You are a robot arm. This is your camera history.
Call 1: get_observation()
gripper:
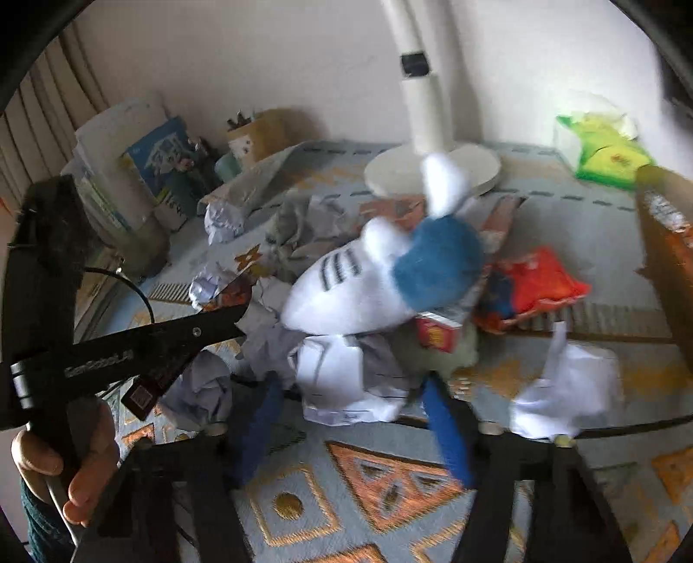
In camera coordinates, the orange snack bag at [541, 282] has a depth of 0.12 metres.
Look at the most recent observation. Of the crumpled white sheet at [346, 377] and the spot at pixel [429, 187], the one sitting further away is the crumpled white sheet at [346, 377].
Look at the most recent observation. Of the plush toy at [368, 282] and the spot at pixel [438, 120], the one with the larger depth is the spot at pixel [438, 120].
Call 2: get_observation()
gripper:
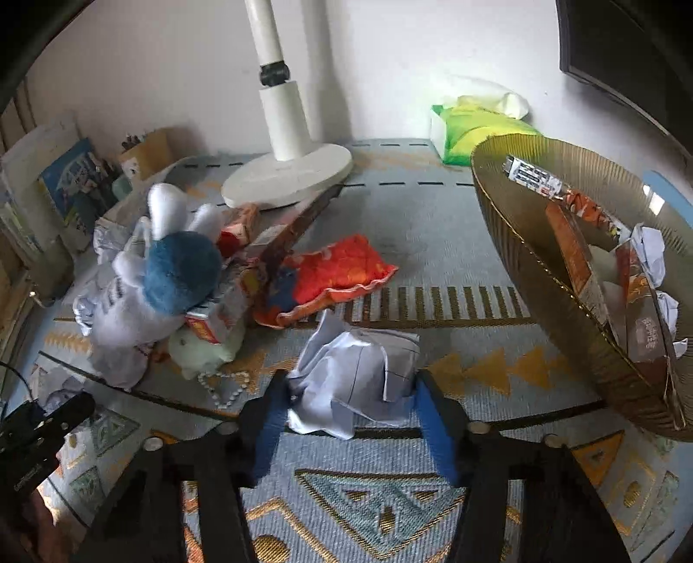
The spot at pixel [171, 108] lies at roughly 0.26 metres from the camera.
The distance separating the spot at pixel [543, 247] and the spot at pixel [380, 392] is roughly 0.16 metres.
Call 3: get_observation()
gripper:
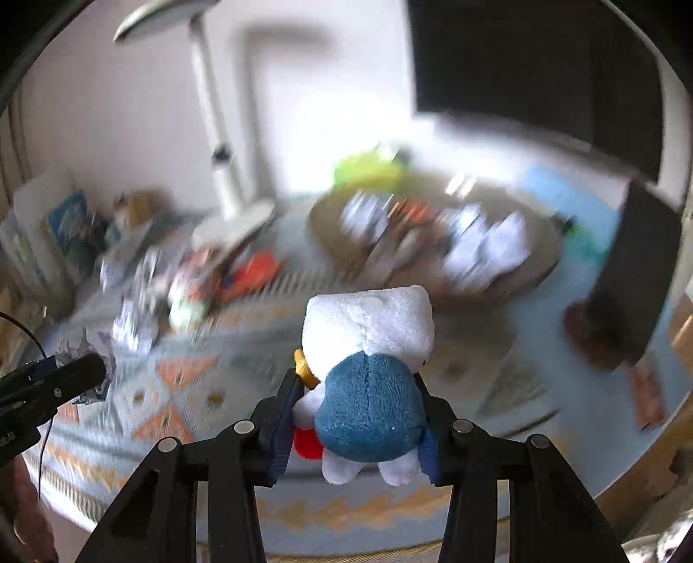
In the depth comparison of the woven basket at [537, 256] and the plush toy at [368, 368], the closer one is the plush toy.
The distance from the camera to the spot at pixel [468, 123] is 0.41 metres.
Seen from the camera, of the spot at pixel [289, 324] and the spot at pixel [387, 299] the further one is the spot at pixel [289, 324].
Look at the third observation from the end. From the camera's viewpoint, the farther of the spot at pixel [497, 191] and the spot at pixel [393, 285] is the spot at pixel [497, 191].
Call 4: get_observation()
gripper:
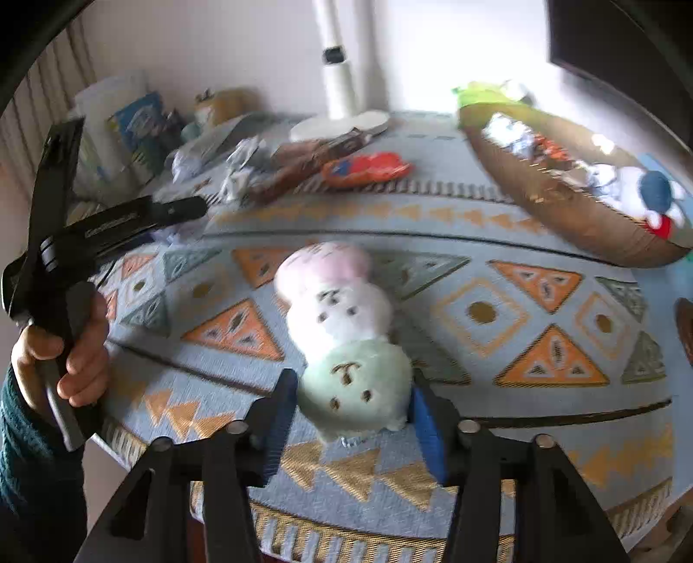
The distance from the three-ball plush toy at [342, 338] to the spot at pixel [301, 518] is 0.09 metres.
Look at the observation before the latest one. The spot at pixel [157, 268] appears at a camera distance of 0.28 metres.
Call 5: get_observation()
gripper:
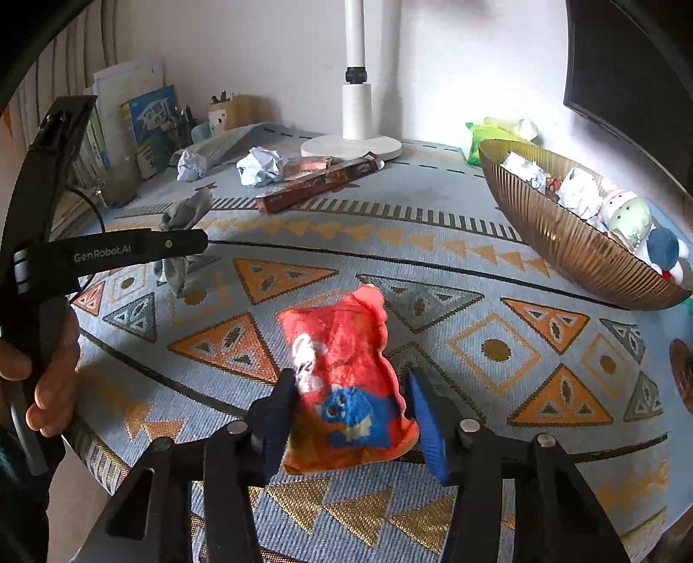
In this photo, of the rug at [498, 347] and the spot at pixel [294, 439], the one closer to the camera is the spot at pixel [294, 439].
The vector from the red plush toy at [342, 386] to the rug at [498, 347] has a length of 0.09 metres.
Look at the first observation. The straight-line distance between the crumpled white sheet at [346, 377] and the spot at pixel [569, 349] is 0.10 metres.
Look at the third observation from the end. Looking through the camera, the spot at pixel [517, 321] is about 0.22 metres away.
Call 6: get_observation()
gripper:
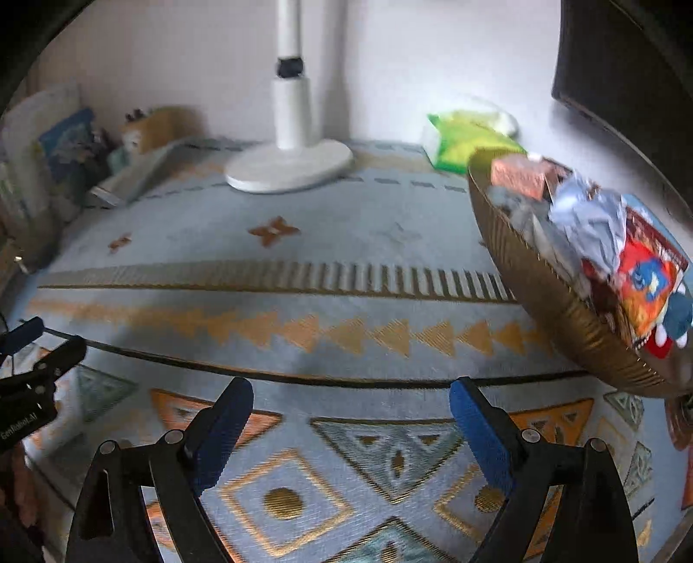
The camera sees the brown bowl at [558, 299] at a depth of 0.09 metres.
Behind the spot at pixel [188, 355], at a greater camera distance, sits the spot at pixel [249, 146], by 0.21 metres.
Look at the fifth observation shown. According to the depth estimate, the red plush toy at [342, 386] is 0.10 metres from the camera.
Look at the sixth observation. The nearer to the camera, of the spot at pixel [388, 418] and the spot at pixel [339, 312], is the spot at pixel [388, 418].
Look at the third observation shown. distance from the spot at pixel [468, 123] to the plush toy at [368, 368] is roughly 0.56 metres
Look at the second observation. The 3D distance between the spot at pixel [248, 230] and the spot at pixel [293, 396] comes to 0.14 metres.
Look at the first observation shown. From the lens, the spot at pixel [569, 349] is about 0.09 metres away.
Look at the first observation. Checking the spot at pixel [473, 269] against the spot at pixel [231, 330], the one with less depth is the spot at pixel [473, 269].
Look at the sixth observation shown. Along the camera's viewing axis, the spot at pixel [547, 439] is 0.10 metres out.
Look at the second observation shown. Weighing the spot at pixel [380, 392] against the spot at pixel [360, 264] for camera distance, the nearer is the spot at pixel [380, 392].
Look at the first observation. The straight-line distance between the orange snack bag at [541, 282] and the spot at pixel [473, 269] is 0.08 metres.
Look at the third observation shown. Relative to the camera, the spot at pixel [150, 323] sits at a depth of 0.25 metres.
